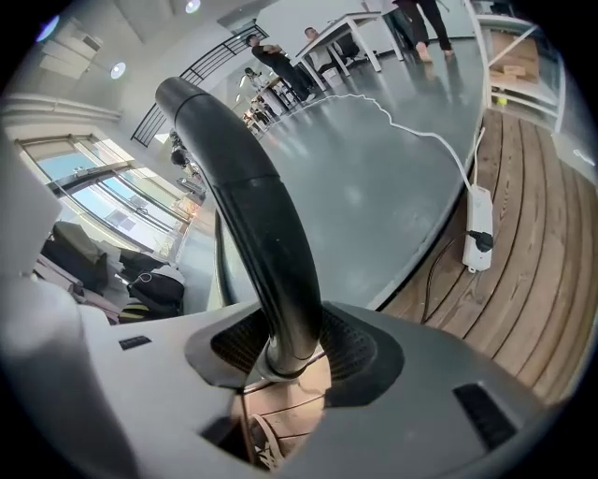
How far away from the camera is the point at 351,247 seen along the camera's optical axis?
0.321 metres

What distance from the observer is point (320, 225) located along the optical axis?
41.4 cm

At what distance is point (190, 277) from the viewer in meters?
0.982

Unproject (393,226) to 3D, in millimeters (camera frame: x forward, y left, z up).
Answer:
(279, -220, 19)

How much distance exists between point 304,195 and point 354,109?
0.750m

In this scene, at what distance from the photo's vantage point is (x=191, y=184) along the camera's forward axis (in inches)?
151.80

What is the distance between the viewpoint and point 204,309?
0.599 meters

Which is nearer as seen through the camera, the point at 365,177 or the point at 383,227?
the point at 383,227

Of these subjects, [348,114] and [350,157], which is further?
[348,114]

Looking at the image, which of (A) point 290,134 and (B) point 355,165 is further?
(A) point 290,134

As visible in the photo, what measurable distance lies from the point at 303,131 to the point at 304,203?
2.871 ft

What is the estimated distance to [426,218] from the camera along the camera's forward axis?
23.5 cm

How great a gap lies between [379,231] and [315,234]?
180mm

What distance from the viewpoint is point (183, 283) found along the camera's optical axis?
983 millimetres

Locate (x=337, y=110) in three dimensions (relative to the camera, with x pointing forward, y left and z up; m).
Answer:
(0.825, -0.313, 0.934)

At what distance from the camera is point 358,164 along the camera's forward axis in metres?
0.446

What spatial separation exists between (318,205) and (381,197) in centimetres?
20.5
